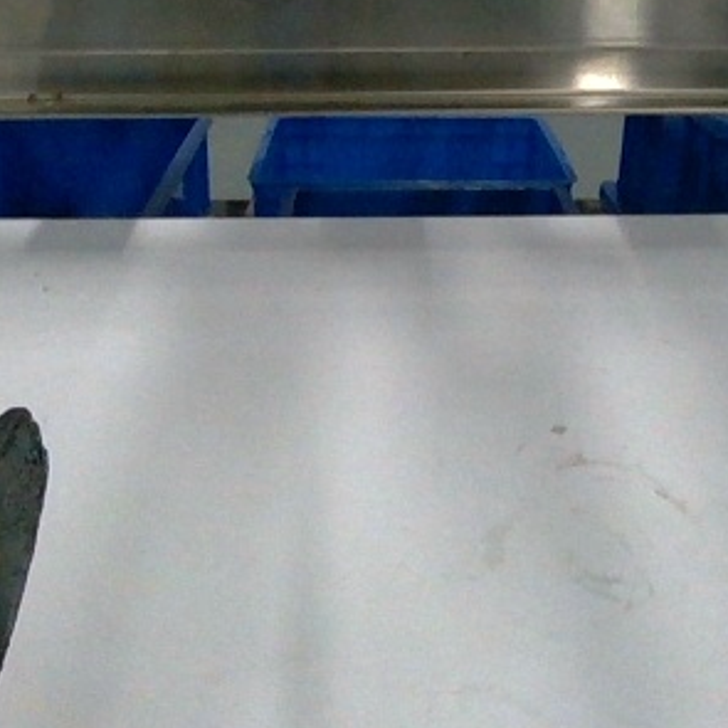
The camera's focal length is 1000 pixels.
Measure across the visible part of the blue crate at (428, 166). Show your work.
Physical span ≈ 41.8 cm
Opposite edges: (252, 166), (568, 166)
Span in pixels = 568 - 252 = 316 px
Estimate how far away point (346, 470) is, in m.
0.39
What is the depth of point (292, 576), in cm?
34.6
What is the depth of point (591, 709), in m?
0.30
